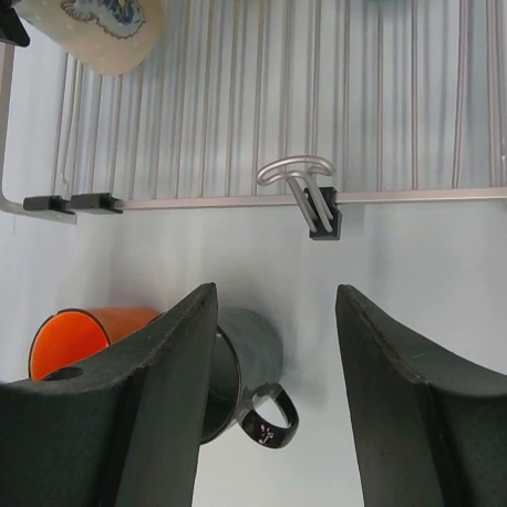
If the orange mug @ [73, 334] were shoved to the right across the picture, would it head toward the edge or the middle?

the middle

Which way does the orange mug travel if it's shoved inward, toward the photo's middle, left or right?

right

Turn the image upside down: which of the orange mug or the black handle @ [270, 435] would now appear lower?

the orange mug

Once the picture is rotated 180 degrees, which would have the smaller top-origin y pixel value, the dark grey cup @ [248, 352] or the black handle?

the black handle

